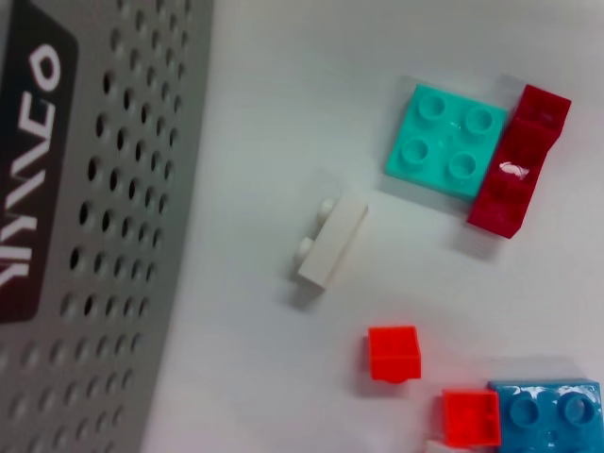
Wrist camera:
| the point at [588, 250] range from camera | 19.0 cm |
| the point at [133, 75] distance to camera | 14.3 cm |
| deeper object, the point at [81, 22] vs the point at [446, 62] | The point at [446, 62] |
